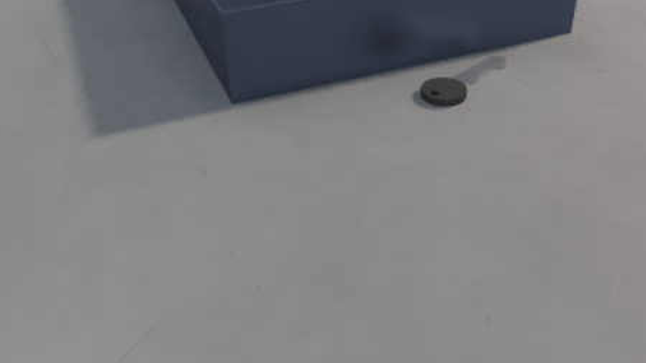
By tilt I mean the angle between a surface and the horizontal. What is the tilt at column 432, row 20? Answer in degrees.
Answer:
About 90 deg
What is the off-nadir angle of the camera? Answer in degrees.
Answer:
About 54 deg
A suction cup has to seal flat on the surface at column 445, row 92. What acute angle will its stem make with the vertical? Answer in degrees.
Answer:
About 1 deg
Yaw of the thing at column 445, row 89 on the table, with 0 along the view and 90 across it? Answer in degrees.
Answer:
About 40 deg
